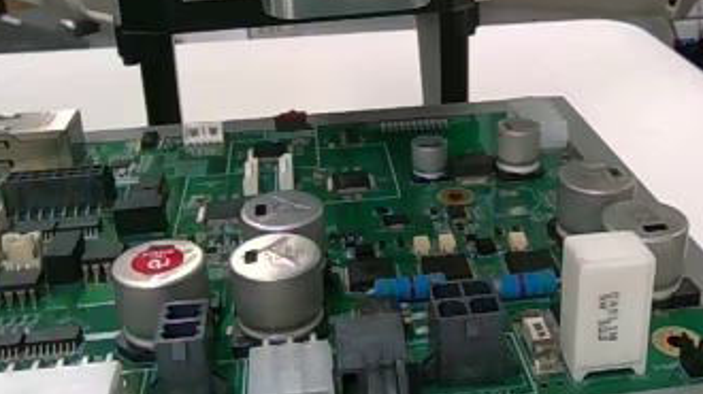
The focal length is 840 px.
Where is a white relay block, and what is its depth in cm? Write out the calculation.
Pixel: (606, 290)
Endpoints: (605, 370), (610, 234)
Span in the image = sqrt((610 - 605)^2 + (370 - 234)^2) = 136 px
Real span: about 2.5 cm
Depth = focal length * real span / span in the image = 840 * 2.5 / 136 = 15.4 cm
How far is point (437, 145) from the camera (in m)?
0.23
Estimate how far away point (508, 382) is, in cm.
15.1
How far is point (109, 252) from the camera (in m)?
0.20
